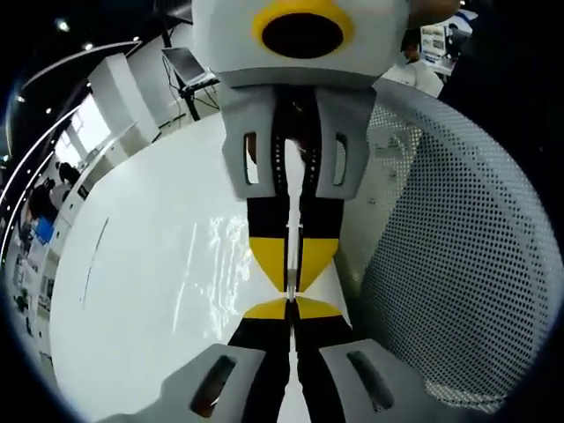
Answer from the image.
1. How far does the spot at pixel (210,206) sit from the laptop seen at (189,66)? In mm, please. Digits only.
855
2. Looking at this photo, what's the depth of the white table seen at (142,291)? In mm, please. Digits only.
210
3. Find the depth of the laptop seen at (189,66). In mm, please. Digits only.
616
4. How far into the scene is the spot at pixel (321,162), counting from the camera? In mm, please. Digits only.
94
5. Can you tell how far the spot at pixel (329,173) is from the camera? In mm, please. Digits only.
96
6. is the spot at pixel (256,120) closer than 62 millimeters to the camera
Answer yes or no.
No
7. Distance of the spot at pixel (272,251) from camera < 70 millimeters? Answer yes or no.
No
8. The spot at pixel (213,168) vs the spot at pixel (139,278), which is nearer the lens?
spot at pixel (139,278)
